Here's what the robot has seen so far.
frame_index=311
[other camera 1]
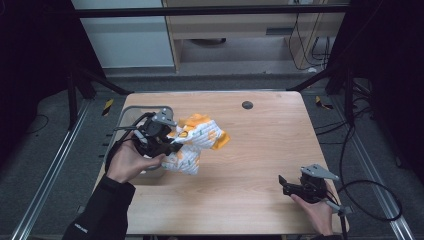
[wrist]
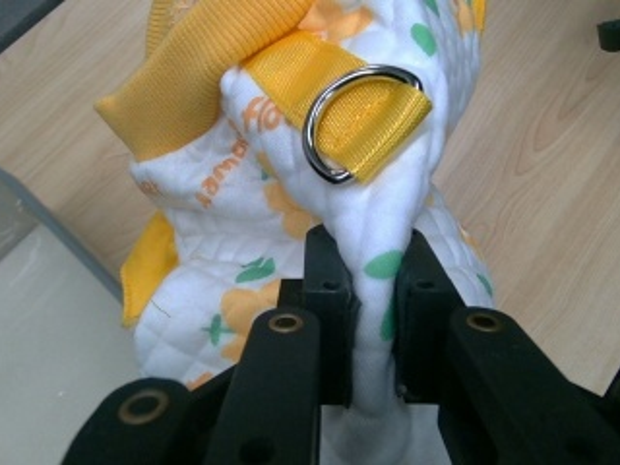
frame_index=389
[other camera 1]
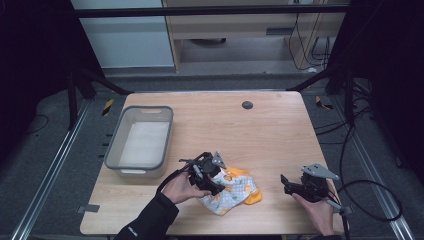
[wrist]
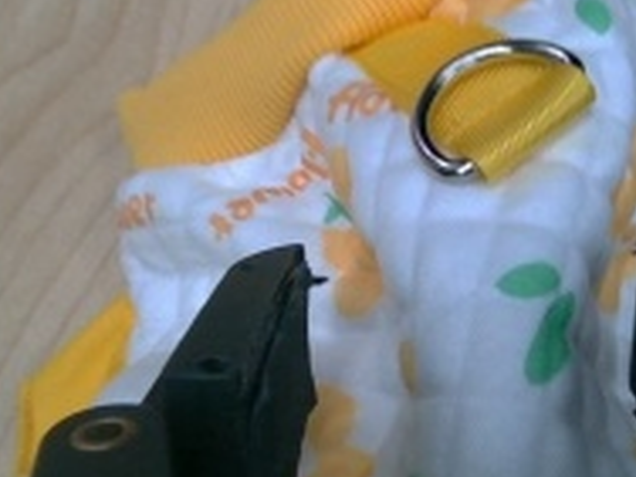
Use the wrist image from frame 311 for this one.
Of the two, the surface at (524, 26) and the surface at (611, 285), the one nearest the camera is the surface at (611, 285).
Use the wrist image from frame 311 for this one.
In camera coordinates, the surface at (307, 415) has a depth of 2.1 inches.
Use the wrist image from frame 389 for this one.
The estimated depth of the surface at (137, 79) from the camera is 7.5 inches.
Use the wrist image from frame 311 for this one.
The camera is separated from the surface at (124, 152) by 14.5 inches.
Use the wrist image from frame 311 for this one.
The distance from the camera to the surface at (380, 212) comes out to 3.4 inches.
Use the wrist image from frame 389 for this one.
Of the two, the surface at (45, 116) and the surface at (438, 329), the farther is the surface at (45, 116).
